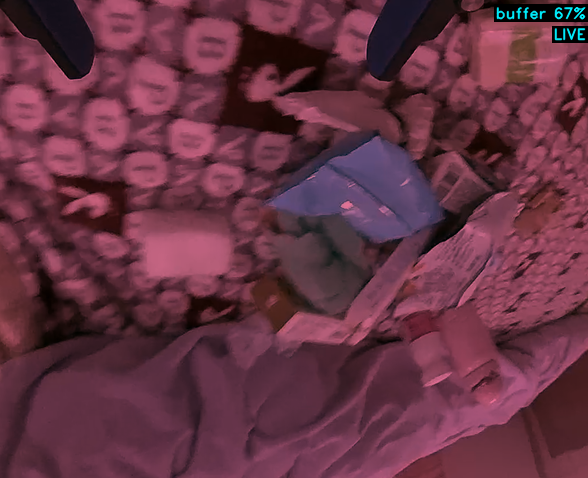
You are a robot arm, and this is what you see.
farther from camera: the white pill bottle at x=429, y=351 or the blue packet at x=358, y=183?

My answer is the white pill bottle.

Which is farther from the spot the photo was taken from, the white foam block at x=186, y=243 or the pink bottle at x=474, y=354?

The pink bottle is further.

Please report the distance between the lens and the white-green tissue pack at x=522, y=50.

154 mm, roughly.

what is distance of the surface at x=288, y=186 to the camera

It's 193 mm away.

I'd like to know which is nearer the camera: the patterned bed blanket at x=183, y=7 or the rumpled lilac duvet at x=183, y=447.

I'd say the patterned bed blanket.

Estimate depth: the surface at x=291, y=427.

Approximately 309 mm.

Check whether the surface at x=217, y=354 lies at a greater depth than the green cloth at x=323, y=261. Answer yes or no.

Yes

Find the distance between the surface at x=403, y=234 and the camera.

Looks like 226 mm.

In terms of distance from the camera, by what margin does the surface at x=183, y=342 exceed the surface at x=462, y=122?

Roughly 56 mm.

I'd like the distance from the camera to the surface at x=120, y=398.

The depth is 232 mm.

